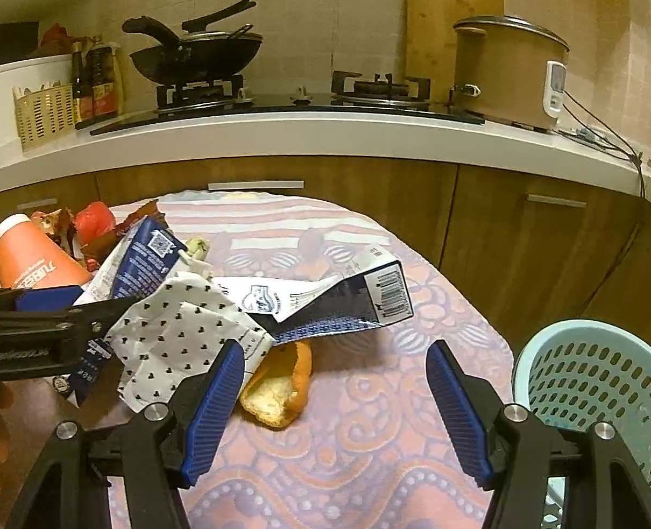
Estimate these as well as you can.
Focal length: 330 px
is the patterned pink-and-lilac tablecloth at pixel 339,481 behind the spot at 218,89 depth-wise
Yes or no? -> no
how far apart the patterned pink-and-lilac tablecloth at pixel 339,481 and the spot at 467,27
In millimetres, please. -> It's about 721mm.
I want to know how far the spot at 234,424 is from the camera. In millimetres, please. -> Roughly 177mm.
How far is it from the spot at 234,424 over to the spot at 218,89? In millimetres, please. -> approx 713mm
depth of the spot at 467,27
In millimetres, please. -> Around 482mm.
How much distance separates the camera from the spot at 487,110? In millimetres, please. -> 561mm or so.
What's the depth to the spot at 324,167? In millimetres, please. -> It's 450mm away.
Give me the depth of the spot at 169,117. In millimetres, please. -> Its depth is about 480mm.
